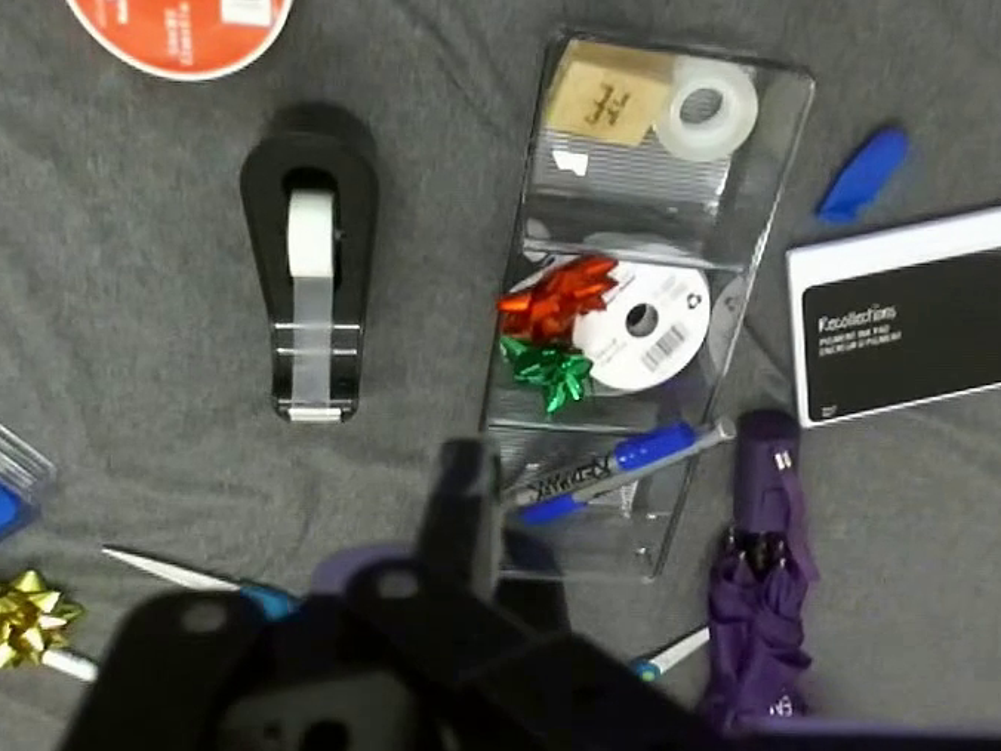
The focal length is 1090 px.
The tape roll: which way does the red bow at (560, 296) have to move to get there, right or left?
Right.

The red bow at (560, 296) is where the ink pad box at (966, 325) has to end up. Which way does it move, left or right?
Left.

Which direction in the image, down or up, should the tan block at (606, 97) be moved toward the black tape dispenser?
Down.

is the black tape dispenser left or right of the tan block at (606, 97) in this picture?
Left.

